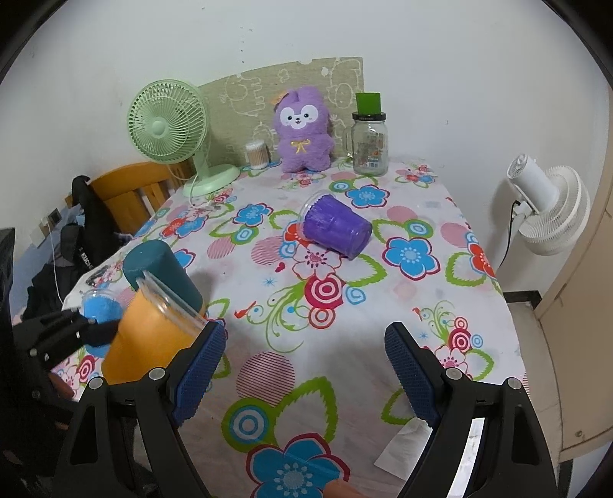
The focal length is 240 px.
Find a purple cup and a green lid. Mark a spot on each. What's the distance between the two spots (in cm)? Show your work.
Purple cup: pixel (328, 223), depth ≈ 28.5 cm
Green lid: pixel (369, 101), depth ≈ 37.5 cm
Offset in the image plane ≈ 28.8 cm
Depth offset = 37.5 - 28.5 = 9.0 cm
Distance = √(offset in the image plane² + depth offset²) = √(28.8² + 9.0²) = 30.2 cm
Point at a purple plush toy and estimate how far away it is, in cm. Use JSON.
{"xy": [301, 116], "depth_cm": 46.7}
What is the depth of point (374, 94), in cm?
36.3
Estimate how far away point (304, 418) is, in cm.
17.1
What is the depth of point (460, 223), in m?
0.327
